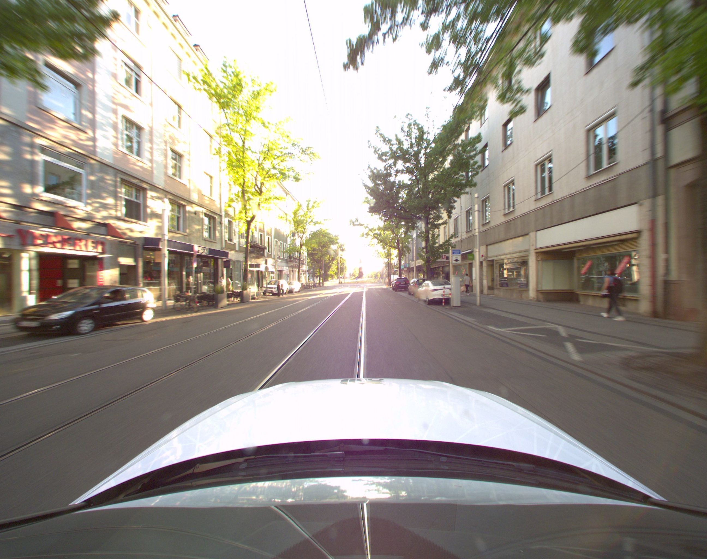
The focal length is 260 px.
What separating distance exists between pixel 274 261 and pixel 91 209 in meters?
26.3

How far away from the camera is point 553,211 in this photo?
1286cm

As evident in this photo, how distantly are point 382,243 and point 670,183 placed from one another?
30484 mm

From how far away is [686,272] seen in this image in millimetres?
7714

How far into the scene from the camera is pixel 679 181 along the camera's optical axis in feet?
25.5

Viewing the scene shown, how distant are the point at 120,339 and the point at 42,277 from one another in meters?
11.3

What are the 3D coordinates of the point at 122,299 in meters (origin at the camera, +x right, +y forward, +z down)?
(-8.75, 9.82, 0.80)

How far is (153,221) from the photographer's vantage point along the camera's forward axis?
17.2 meters

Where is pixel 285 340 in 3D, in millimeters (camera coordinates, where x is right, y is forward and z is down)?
(-1842, 6707, 1572)

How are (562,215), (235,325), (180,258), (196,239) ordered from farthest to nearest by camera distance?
(196,239)
(180,258)
(562,215)
(235,325)

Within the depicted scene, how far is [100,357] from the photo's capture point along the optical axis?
5463 millimetres

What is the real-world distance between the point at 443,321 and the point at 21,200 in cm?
1728

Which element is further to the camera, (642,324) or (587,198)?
(587,198)

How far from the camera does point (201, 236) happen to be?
73.2ft

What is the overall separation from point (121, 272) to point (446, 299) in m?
19.8

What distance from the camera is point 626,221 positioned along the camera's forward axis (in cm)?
936

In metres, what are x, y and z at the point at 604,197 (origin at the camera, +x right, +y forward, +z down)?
(9.44, 10.14, -3.05)

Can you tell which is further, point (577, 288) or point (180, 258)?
point (180, 258)

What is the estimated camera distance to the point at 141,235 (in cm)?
1626

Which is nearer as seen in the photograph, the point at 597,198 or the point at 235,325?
the point at 235,325

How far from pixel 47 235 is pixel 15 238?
108 centimetres

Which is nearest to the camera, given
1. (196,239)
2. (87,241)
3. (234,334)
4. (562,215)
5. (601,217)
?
(234,334)

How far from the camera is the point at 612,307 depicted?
8.78m
